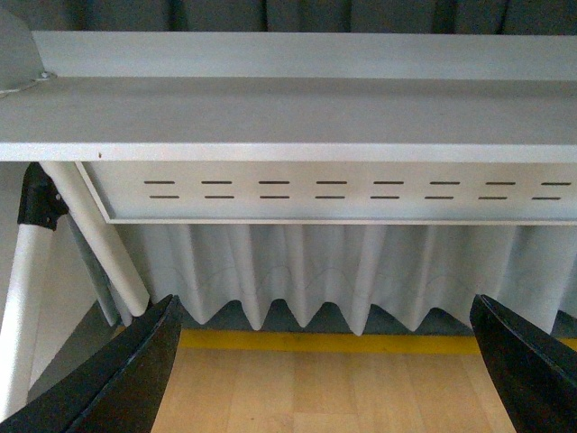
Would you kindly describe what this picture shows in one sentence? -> A pale, shelf-like surface with a slotted white panel below it stands in front of pleated light-coloured material, with white tubes on the left, a wood-toned surface with a yellow strip below, and dark gripper fingers at the bottom corners.
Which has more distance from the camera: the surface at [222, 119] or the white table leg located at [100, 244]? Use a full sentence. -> In this photo, of the white table leg located at [100, 244] and the surface at [222, 119], the more distant one is the white table leg located at [100, 244].
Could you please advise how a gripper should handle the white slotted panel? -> Gently, without scraping its surface.
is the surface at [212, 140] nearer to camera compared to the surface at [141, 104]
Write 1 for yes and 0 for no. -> 1
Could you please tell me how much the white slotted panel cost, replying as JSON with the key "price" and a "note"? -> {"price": null, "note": "The price can't be told from the photo."}
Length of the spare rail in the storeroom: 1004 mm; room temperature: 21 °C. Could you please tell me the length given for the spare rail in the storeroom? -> 1004 mm
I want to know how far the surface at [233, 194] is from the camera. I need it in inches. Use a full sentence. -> In this image, the depth of the surface at [233, 194] is roughly 21.3 in.
